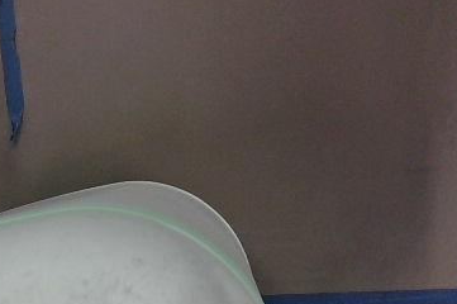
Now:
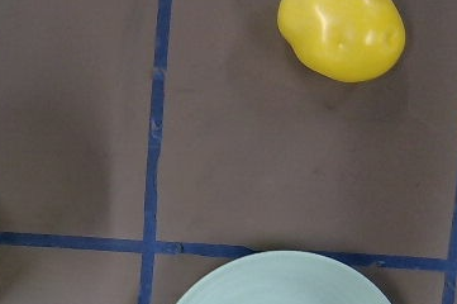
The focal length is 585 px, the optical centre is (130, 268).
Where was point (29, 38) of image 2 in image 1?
[282, 17]
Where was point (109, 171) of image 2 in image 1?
[414, 195]
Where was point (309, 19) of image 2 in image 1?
out of view
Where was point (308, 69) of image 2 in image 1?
out of view
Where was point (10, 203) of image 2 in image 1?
[269, 256]
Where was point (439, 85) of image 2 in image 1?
out of view
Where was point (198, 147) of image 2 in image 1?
out of view
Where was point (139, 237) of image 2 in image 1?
out of view
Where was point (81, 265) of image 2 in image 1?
out of view
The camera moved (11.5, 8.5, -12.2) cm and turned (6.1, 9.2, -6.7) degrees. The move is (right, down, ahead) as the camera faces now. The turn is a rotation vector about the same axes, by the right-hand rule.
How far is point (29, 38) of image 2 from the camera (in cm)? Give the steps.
Same point in image 1: (282, 17)
Lens distortion: small
Corrected for the turn = (282, 17) rotated by (-6.1, -9.2, 6.7) degrees = (204, 107)
Parallax in x = 204 - 29 = 175 px
Pixels from centre = 204 - 130 = 74 px
Depth = (focal length * move right - pixels from centre * move ahead) / parallax = (585 * 11.5 - 74 * (-12.2)) / 175 = (6727.5 - (-902.8)) / 175 = 7630.3 / 175 = 43.6 cm
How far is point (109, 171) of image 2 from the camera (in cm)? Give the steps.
Same point in image 1: (414, 195)
Lens distortion: small
Corrected for the turn = (414, 195) rotated by (-6.1, -9.2, 6.7) degrees = (307, 286)
Parallax in x = 307 - 109 = 198 px
Pixels from centre = 307 - 130 = 177 px
Depth = (focal length * move right - pixels from centre * move ahead) / parallax = (585 * 11.5 - 177 * (-12.2)) / 198 = (6727.5 - (-2159.4)) / 198 = 8886.9 / 198 = 44.9 cm
